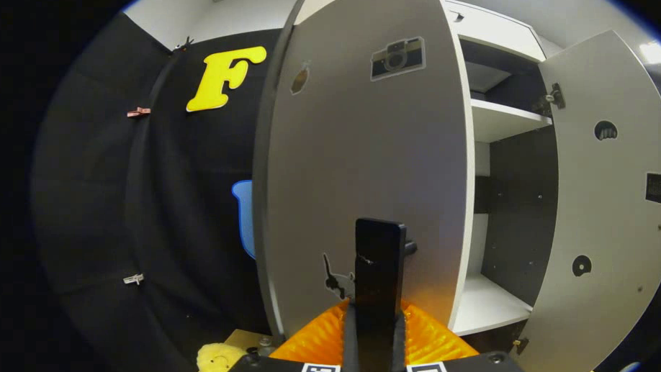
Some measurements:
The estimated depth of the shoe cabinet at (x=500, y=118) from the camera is 13.3 inches.
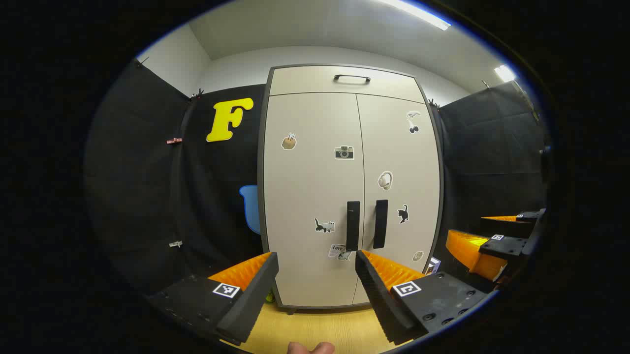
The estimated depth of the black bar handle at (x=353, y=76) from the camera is 15.2 inches.
